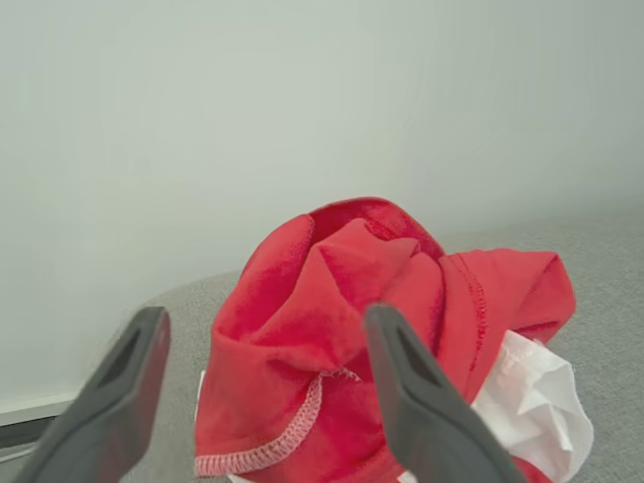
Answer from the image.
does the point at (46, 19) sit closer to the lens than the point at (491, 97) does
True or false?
True.

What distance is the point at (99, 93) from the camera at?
40.7 centimeters.

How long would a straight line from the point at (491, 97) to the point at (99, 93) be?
35.3 centimeters.

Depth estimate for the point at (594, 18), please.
48.3 centimeters.

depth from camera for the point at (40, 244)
45.7 centimeters.

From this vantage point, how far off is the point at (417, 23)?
45.0 centimeters.

